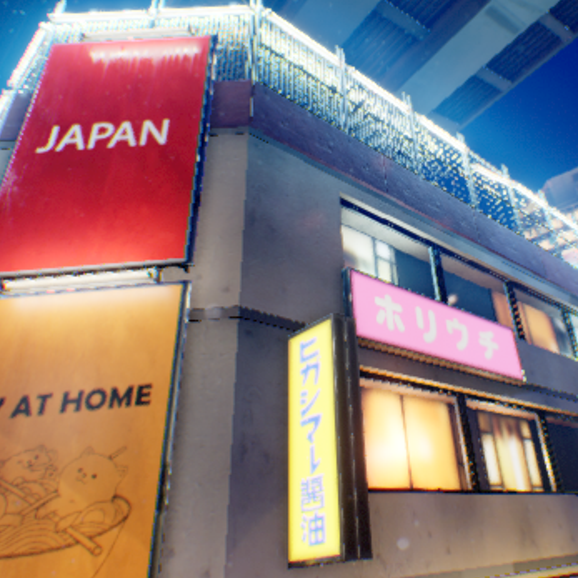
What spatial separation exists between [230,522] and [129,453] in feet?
4.11

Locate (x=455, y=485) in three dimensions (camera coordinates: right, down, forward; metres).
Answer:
(2.84, 3.25, 8.99)

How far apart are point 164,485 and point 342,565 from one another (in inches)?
88.2

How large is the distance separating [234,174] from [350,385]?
138 inches

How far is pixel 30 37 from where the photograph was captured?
78.1 ft

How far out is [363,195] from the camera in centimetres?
936

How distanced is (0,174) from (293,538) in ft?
21.0

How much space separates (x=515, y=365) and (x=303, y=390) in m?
5.55

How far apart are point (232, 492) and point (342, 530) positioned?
3.97 feet

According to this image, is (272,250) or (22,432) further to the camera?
(272,250)

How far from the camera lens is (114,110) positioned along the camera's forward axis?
8372 millimetres

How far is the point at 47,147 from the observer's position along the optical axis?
820 cm

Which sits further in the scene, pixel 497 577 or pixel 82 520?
pixel 497 577

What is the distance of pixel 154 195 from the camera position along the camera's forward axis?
7.54 m

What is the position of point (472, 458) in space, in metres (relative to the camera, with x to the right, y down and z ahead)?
(3.04, 2.75, 8.70)

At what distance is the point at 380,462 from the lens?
818 cm

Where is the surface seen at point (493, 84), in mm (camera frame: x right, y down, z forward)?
(9580, -9578, 22743)

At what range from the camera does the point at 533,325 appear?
1293 cm

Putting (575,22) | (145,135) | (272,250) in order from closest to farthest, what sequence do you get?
1. (272,250)
2. (145,135)
3. (575,22)

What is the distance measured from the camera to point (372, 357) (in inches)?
314

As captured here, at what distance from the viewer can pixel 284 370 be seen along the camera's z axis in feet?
22.7

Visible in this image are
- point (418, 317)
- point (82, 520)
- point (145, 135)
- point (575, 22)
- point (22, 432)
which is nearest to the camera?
point (82, 520)

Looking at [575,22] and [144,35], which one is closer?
[144,35]
